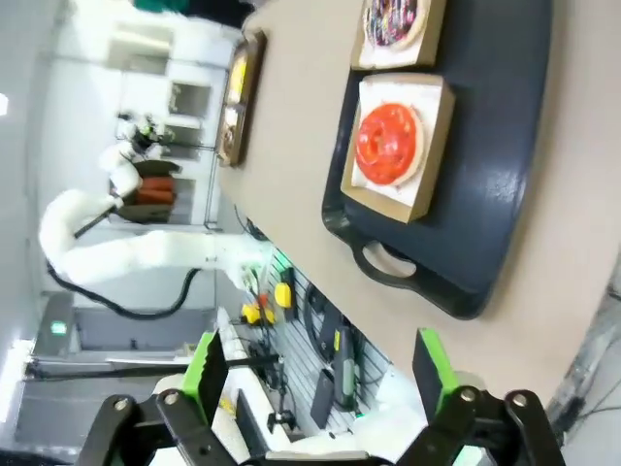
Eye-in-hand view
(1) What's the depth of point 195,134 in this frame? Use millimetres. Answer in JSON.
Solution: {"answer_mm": 4012}
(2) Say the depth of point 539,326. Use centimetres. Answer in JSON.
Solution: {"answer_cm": 24.0}
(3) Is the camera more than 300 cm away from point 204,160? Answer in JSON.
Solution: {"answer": true}
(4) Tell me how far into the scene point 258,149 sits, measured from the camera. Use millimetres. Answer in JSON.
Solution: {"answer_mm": 826}
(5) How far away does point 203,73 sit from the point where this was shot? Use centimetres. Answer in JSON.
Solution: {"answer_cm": 375.4}
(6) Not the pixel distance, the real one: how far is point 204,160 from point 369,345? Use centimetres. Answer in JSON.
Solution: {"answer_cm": 398.3}
